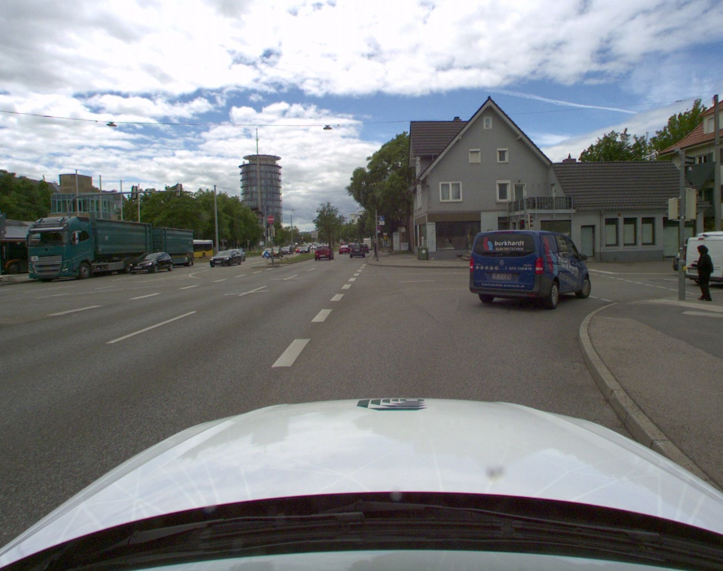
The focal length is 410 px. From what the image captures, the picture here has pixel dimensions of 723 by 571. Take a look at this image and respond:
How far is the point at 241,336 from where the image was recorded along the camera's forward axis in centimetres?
711

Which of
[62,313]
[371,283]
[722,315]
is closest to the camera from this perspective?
[722,315]

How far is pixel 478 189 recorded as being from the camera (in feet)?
99.2

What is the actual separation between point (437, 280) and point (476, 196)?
15.9 metres

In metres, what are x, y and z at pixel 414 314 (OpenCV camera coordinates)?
(1.17, 0.59, 8.84)

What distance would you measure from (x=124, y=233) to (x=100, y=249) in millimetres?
2718

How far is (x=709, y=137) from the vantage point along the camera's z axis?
2979cm

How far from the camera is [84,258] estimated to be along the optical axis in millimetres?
26499

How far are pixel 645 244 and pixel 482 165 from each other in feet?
40.3

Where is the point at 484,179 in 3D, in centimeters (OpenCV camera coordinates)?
(940, -797, 3012)

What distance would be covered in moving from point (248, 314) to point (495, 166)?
85.5 ft

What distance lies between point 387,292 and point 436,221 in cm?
1888

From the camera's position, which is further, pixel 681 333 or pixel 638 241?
pixel 638 241

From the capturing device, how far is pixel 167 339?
705cm

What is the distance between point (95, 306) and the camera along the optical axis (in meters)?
11.2

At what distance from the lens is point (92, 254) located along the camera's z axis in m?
27.3

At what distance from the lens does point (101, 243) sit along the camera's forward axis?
93.5 ft

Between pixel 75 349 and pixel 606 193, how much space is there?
99.2 feet

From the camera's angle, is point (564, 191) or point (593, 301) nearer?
point (593, 301)

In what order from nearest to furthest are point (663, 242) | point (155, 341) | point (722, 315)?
point (155, 341) < point (722, 315) < point (663, 242)

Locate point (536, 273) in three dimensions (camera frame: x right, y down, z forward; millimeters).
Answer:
(3879, -276, 8804)

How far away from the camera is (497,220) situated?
99.8ft

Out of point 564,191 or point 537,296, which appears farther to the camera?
point 564,191
